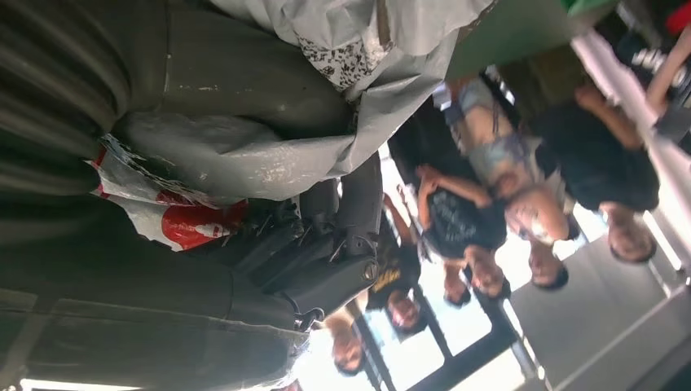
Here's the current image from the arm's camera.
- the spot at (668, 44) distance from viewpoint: 92.9 cm.
